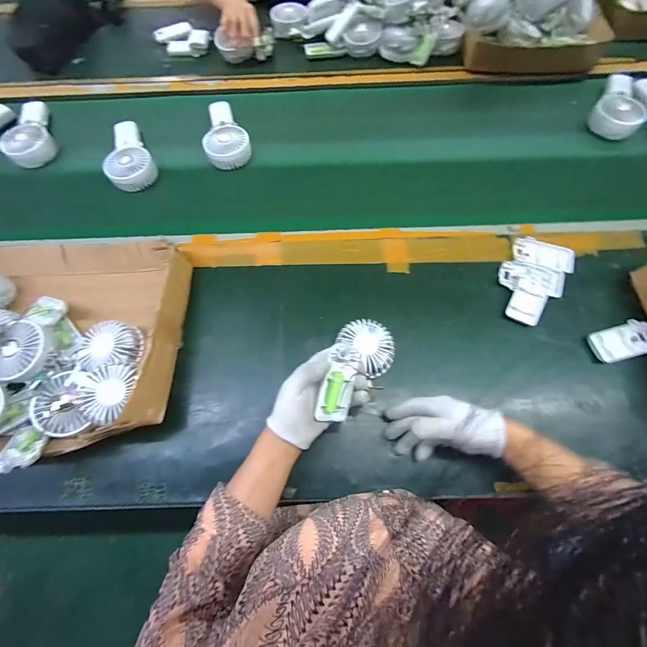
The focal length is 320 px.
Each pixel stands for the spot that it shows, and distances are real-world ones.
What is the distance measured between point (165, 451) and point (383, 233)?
49.7 centimetres

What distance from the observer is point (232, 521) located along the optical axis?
1.142 feet

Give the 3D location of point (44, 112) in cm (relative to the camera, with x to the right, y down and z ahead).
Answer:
(-61.8, -46.9, 71.7)

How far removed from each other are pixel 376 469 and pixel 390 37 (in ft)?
2.970

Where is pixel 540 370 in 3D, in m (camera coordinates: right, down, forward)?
(0.329, 0.071, 0.489)

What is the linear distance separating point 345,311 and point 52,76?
904 mm

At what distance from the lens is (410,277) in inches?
21.77

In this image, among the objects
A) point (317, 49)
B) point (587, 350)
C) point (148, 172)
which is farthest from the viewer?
point (317, 49)

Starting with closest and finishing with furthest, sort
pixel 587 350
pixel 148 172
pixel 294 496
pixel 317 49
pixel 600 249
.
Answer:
1. pixel 294 496
2. pixel 587 350
3. pixel 600 249
4. pixel 148 172
5. pixel 317 49

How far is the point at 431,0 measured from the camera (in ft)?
2.357

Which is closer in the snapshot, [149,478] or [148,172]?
[149,478]

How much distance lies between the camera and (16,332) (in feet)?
1.543

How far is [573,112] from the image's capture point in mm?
723

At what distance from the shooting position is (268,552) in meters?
0.301

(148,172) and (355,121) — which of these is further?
(355,121)

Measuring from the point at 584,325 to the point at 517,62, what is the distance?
23.80 inches

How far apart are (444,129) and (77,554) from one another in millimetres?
1705

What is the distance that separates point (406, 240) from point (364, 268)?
0.093m

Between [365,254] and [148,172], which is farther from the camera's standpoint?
[148,172]

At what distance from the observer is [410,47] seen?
73.2 cm

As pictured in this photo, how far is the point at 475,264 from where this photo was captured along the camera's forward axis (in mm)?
553

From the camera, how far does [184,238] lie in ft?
1.896

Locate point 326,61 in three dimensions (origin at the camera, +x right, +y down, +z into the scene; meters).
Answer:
(0.007, -0.635, 0.784)
